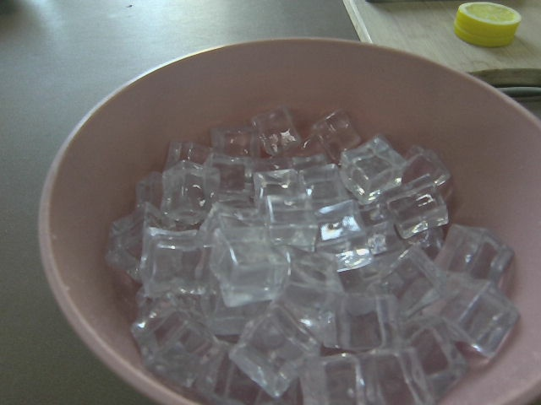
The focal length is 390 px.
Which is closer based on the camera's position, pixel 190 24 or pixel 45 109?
pixel 45 109

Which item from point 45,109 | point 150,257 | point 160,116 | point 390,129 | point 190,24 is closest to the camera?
point 150,257

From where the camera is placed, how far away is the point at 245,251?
0.515 ft

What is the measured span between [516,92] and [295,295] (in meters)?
0.33

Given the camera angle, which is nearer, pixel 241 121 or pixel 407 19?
pixel 241 121

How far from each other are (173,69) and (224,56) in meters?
0.03

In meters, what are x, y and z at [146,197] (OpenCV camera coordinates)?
(-0.062, -0.003, 0.195)

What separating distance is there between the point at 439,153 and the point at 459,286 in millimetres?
82

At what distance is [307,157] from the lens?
23.0 cm

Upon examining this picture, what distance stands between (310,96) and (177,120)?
0.264 feet

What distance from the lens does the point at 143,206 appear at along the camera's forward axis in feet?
0.60

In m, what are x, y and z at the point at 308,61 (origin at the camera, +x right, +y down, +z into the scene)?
(0.022, -0.083, 0.227)

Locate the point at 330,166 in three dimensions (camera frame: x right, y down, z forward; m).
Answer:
(0.030, -0.020, 0.202)

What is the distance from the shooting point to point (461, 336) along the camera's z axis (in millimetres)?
151

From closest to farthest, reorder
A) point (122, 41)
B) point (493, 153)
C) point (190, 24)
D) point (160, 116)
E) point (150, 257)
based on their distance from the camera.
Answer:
point (150, 257)
point (493, 153)
point (160, 116)
point (122, 41)
point (190, 24)

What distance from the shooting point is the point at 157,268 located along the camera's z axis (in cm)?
15.8

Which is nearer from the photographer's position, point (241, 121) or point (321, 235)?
point (321, 235)

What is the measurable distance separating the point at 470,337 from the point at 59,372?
18.8cm

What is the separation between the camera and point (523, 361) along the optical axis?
127 mm

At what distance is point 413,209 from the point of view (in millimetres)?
193

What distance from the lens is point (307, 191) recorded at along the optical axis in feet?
0.62

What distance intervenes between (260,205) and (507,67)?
0.31m

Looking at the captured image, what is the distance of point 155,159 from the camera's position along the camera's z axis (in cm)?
21.2
